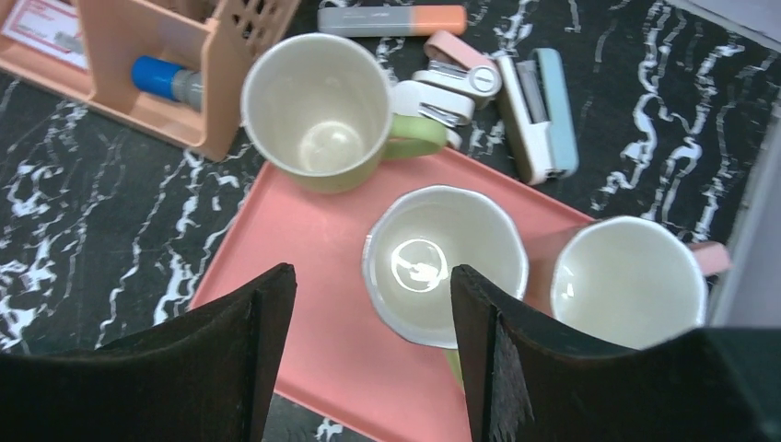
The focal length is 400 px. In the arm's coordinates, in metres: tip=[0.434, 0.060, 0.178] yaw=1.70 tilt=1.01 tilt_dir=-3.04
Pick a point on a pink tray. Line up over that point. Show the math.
Pink tray: at (375, 381)
Going straight down, the gripper lands at: (369, 277)
Gap right in the image: about 0.004 m
Gap up in the image: about -0.078 m
Image right, in the arm's axes = (cos(yaw), sin(yaw)) = (cos(1.70), sin(1.70)) = (-0.129, 0.992)
Image up, in the arm's axes = (-sin(yaw), cos(yaw)) = (-0.992, -0.129)
Move = gap right * image right + gap up * image up = 0.004 * (-0.129, 0.992) + (-0.078) * (-0.992, -0.129) = (0.077, 0.014) m
New position = tip + move = (0.434, 0.060) + (0.077, 0.014) = (0.511, 0.074) m
Length of the move = sqrt(0.077^2 + 0.014^2) = 0.078 m
Lined up already (within 0.02 m)? 0.078 >= 0.02, so no
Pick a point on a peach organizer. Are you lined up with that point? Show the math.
Peach organizer: at (210, 36)
Going straight down, the gripper lands at: (369, 277)
Gap right in the image: about -0.093 m
Gap up in the image: about 0.139 m
Image right, in the arm's axes = (cos(yaw), sin(yaw)) = (cos(1.70), sin(1.70)) = (-0.129, 0.992)
Image up, in the arm's axes = (-sin(yaw), cos(yaw)) = (-0.992, -0.129)
Move = gap right * image right + gap up * image up = -0.093 * (-0.129, 0.992) + 0.139 * (-0.992, -0.129) = (-0.126, -0.110) m
New position = tip + move = (0.434, 0.060) + (-0.126, -0.110) = (0.308, -0.050) m
Length of the move = sqrt((-0.126)^2 + (-0.110)^2) = 0.167 m
Lined up (within 0.02 m)? 0.167 >= 0.02, so no
